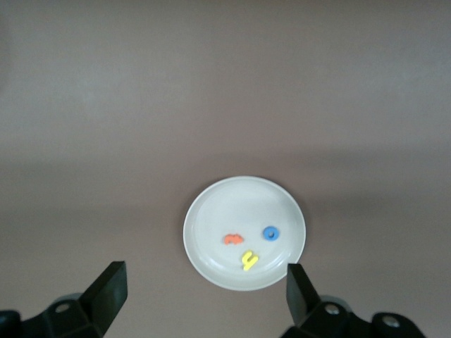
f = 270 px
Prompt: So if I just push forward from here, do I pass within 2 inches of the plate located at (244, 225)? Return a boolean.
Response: false

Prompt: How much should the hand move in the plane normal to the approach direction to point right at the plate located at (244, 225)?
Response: Go 1.7 inches right and 2.7 inches down.

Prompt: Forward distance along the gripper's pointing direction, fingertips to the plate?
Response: 11.4 inches or so.

